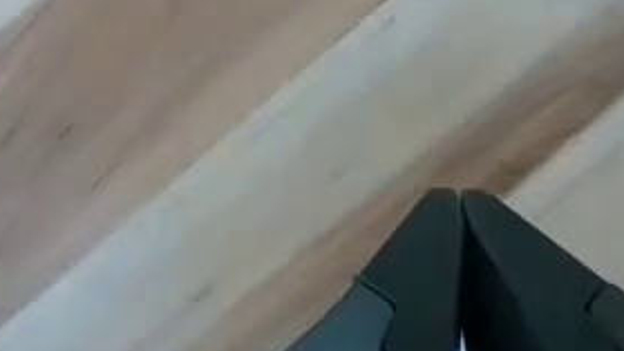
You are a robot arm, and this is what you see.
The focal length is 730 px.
camera depth of point (618, 258):
13 centimetres.
direct distance point (479, 97)–point (265, 39):
4 centimetres.
point (32, 135) camera range:
14 centimetres.
point (209, 244) / point (589, 139) distance:
7 centimetres.
viewer distance to point (77, 349):
15 centimetres.
direct distance point (618, 258)–point (77, 349):
10 centimetres.
depth at point (589, 139):
13 centimetres.
